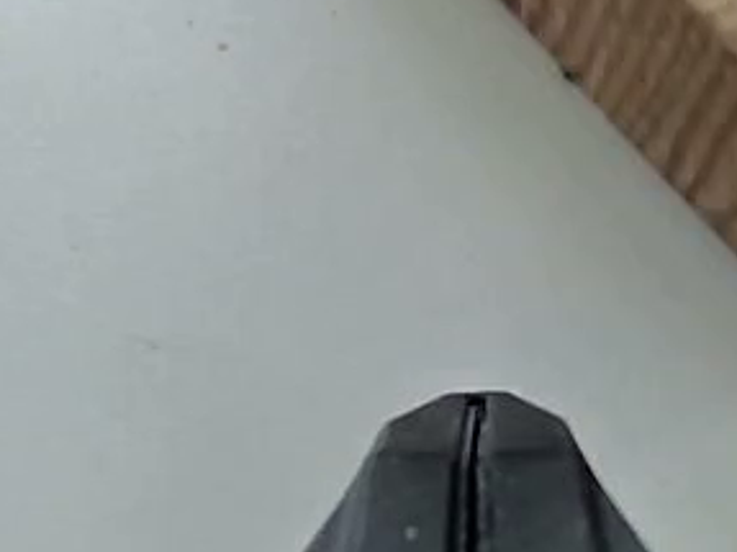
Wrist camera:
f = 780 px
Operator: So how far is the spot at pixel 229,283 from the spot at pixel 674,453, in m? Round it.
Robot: 0.06 metres
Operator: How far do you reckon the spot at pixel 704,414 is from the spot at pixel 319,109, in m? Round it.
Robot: 0.07 metres
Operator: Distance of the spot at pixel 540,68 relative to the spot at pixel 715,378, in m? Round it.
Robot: 0.05 metres
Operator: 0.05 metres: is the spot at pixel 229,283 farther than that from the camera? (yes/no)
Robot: Yes
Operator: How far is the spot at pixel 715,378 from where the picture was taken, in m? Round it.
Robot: 0.10 metres
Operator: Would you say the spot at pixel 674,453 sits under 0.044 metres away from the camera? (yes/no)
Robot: No
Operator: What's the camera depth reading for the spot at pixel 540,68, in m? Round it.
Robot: 0.11 metres
